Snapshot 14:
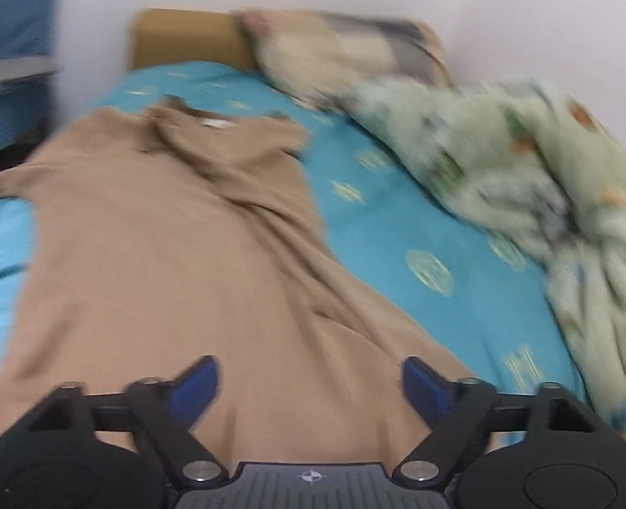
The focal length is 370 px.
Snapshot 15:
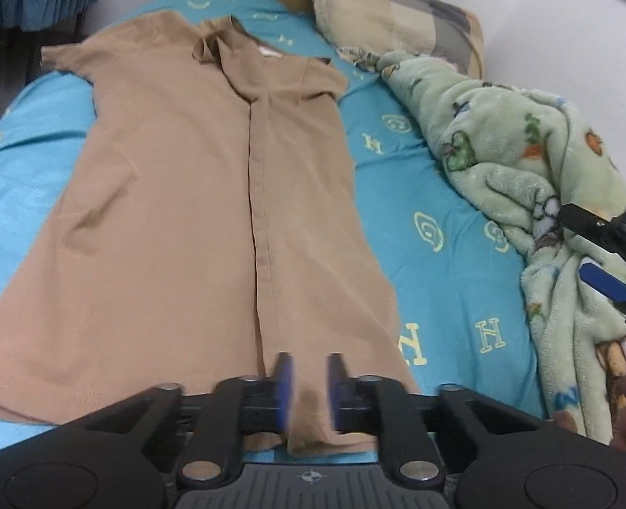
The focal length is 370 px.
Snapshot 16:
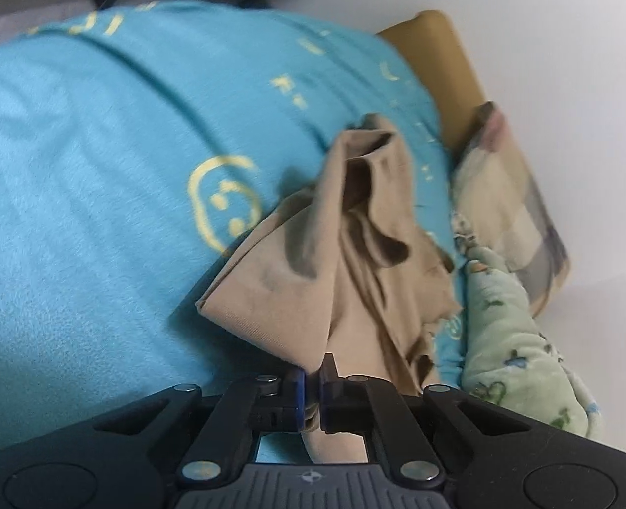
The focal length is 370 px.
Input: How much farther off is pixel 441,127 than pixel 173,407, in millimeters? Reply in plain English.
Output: Along the optical axis, pixel 441,127 is offset behind pixel 173,407 by 892 millimetres.
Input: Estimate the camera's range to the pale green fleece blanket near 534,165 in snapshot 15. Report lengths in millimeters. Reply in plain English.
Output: From the lens, the pale green fleece blanket near 534,165 in snapshot 15 is about 566 millimetres away.
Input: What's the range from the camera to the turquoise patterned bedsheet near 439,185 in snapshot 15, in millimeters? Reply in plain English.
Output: The distance between the camera and the turquoise patterned bedsheet near 439,185 in snapshot 15 comes out to 623 millimetres.
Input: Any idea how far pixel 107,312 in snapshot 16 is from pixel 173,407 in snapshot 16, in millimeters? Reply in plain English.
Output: Measured point to point, pixel 107,312 in snapshot 16 and pixel 173,407 in snapshot 16 are 83 millimetres apart.
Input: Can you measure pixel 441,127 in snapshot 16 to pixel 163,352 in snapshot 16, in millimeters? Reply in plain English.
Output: The straight-line distance between pixel 441,127 in snapshot 16 and pixel 163,352 in snapshot 16 is 1010 millimetres.
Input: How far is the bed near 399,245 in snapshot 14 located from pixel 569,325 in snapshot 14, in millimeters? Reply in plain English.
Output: distance from the bed near 399,245 in snapshot 14 to pixel 569,325 in snapshot 14 is roughly 251 millimetres
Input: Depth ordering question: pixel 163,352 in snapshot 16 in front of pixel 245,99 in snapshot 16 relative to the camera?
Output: Yes
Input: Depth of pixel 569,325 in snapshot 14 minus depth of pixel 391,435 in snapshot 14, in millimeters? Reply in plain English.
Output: Pixel 569,325 in snapshot 14 sits deeper in the scene than pixel 391,435 in snapshot 14, by 142 millimetres.
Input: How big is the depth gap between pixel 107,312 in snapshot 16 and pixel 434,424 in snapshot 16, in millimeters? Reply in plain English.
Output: The depth of pixel 107,312 in snapshot 16 exceeds that of pixel 434,424 in snapshot 16 by 59 millimetres.
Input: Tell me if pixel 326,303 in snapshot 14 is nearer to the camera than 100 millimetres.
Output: No
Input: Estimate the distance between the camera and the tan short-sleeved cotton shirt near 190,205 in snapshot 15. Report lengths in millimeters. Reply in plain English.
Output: The tan short-sleeved cotton shirt near 190,205 in snapshot 15 has a depth from the camera of 299 millimetres.
